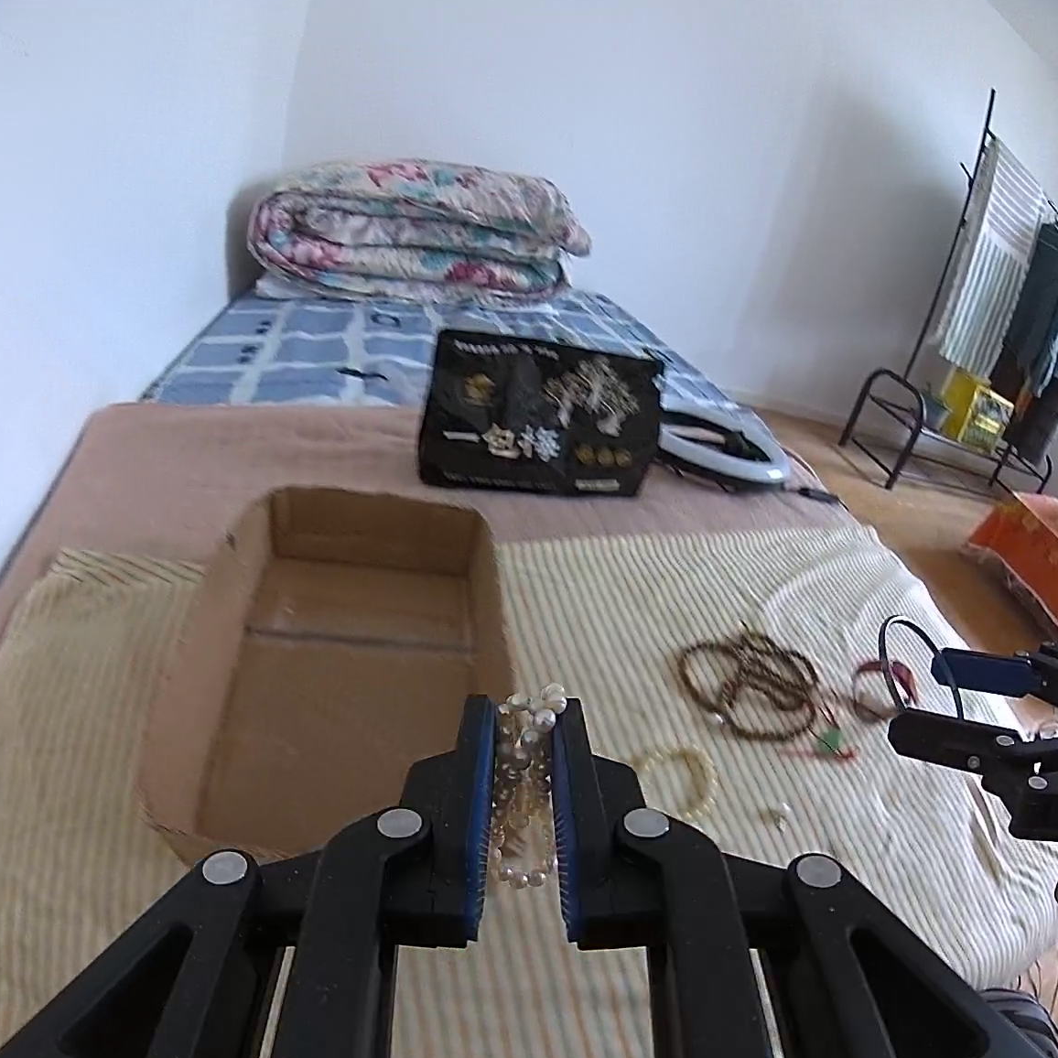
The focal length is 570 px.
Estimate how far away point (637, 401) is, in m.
0.541
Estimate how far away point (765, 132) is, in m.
1.316
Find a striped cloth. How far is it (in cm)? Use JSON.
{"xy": [976, 338], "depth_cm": 150.6}
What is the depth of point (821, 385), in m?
2.037
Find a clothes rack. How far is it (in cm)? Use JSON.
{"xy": [900, 413], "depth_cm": 178.3}
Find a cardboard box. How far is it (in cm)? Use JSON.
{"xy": [340, 631], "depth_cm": 36.2}
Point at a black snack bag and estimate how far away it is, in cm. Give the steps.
Position in the image: (518, 413)
Edge pixels: (533, 492), (547, 342)
Size in pixels = √((547 - 533)² + (492 - 342)²) = 151 px
Real size ≈ 14.7 cm
Distance = focal length · real size / size in pixels = 570 · 14.7 / 151 = 55.5 cm
